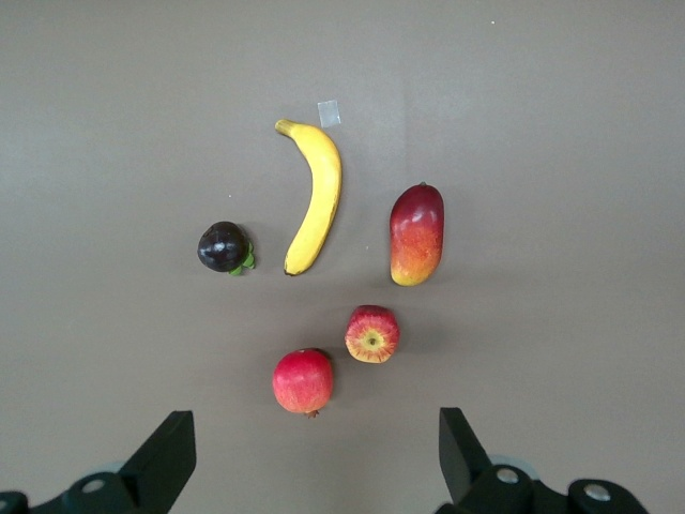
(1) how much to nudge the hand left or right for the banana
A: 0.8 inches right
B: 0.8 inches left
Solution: B
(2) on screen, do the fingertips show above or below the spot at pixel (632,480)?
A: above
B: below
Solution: A
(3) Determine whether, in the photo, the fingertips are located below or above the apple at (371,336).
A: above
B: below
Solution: B
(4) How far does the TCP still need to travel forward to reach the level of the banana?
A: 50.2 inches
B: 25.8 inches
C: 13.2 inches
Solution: C
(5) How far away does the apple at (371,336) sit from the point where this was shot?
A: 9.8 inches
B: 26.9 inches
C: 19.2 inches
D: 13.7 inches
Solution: C
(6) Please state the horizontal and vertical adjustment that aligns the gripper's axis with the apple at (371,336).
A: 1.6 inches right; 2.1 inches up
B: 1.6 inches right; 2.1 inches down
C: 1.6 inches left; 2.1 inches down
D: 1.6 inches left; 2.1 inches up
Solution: B
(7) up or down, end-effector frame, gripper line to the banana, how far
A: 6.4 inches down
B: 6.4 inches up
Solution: B
